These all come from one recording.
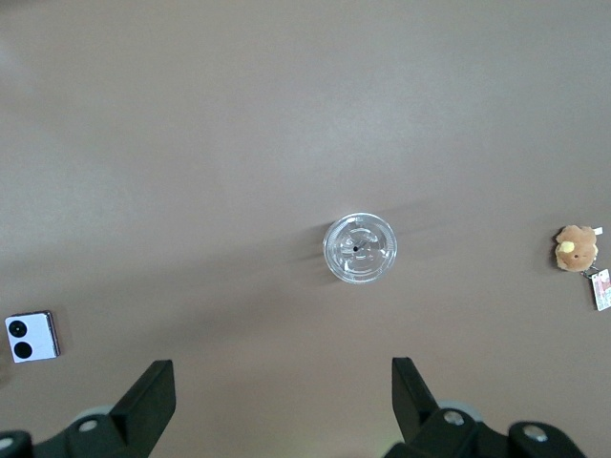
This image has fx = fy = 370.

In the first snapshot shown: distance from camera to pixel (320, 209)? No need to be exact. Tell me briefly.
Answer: Roughly 25 inches from the viewpoint.
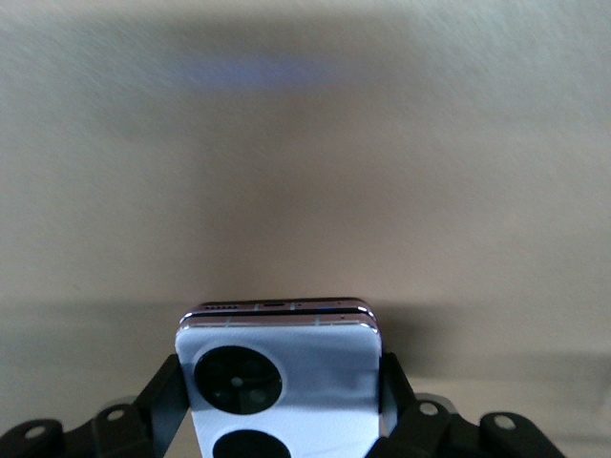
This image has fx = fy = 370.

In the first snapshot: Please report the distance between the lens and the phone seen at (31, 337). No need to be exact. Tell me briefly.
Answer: 25 inches from the camera.
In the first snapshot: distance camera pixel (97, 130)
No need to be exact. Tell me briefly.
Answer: Roughly 24 inches from the viewpoint.
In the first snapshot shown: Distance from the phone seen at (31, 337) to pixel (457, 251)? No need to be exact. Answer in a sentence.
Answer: It comes to 30 inches.
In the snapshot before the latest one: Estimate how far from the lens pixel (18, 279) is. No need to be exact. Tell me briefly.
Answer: Estimated at 26 inches.
